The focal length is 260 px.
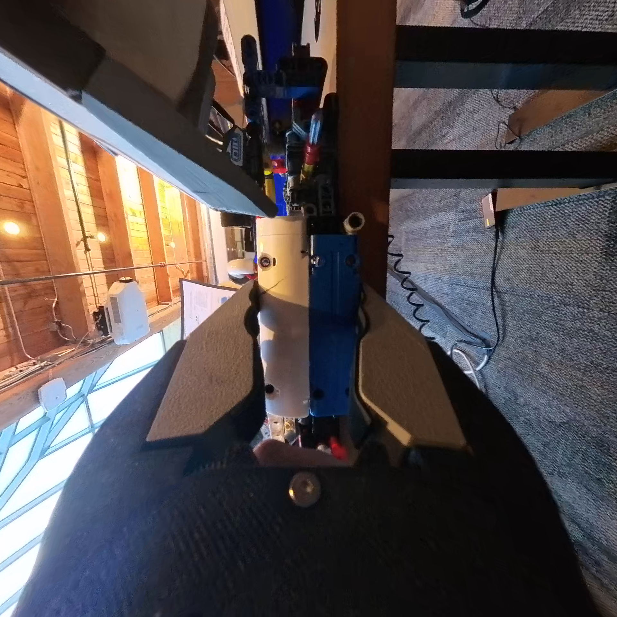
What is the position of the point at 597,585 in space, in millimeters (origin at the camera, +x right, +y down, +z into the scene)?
(696, 668, 623)

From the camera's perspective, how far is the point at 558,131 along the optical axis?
0.655m

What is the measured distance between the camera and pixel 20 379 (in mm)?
2288

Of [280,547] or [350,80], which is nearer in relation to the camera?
[280,547]

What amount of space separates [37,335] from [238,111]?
324.7 centimetres

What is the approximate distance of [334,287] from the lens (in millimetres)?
121

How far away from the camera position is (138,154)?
0.086 metres

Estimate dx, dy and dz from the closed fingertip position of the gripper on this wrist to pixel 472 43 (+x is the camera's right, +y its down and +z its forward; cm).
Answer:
(27.8, -43.3, 28.6)

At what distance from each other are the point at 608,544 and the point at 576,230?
0.738 meters

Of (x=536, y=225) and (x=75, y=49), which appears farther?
(x=536, y=225)

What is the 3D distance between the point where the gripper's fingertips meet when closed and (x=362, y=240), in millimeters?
42

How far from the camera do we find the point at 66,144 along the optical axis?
11.237 ft

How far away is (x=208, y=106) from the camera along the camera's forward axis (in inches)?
5.04

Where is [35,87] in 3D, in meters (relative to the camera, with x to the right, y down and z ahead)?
(-0.078, -0.063, 0.074)

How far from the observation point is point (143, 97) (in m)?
0.075

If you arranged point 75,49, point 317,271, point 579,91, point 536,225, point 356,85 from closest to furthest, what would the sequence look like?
point 75,49 → point 317,271 → point 356,85 → point 579,91 → point 536,225

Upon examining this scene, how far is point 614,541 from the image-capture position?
587 millimetres

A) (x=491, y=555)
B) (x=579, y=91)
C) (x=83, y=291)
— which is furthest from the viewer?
(x=83, y=291)

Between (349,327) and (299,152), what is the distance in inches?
3.77

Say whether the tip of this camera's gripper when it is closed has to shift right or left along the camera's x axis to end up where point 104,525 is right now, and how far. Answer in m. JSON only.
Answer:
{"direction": "left", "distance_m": 0.038}

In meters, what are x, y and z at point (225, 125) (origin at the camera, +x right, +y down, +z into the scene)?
(-0.051, -0.113, 0.159)

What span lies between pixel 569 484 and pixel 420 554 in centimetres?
101.0

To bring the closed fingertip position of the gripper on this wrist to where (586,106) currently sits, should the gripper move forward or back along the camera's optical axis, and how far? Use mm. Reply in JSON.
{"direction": "forward", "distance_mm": 441}

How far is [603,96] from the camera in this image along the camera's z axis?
56.0 cm

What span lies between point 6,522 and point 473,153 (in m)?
7.858

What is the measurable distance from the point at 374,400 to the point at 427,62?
1.980 feet

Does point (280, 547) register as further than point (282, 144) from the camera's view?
No
